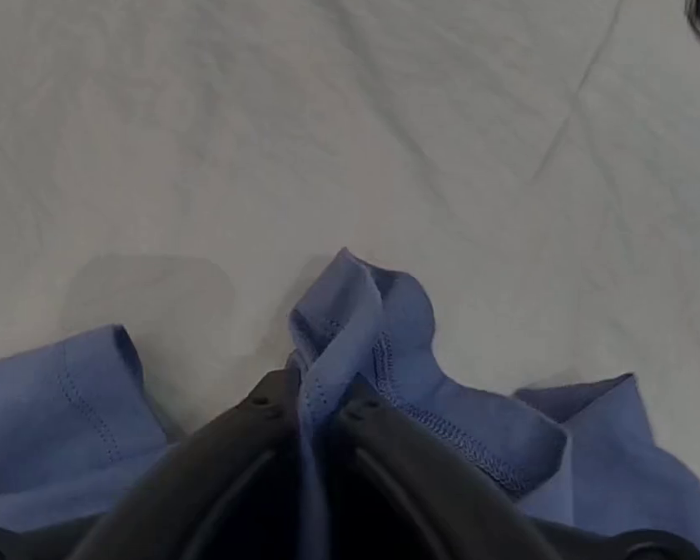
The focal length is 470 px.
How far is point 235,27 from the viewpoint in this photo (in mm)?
168

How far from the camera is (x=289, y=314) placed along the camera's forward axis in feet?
0.447

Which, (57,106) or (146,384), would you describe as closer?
(146,384)

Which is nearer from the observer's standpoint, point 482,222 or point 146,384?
point 146,384

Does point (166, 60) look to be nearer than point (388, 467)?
No

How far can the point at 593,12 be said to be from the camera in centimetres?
20.3

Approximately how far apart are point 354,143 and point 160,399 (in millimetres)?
104

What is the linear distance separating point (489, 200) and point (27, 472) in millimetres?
167

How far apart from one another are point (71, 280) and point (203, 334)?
0.046 meters

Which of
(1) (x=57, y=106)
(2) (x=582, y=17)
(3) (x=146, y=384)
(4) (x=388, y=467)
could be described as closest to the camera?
(4) (x=388, y=467)

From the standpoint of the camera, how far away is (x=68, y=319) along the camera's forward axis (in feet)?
0.417

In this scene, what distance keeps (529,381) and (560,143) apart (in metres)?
0.093

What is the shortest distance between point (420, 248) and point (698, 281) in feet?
0.397

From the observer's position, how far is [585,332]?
150mm

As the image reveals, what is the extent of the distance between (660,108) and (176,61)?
0.727 ft

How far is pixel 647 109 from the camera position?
18.6 cm

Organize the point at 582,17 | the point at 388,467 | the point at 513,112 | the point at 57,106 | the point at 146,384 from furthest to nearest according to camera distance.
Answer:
the point at 582,17 > the point at 513,112 > the point at 57,106 > the point at 146,384 > the point at 388,467

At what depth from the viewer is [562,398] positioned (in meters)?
0.136

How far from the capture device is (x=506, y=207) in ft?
0.522

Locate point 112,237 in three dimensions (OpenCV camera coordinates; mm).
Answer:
(-74, -11, 137)

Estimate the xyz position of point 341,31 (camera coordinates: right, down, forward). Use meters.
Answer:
(-0.002, -0.101, 0.174)

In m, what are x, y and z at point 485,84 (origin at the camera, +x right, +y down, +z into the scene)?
(0.056, -0.077, 0.175)

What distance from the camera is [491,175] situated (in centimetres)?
16.2
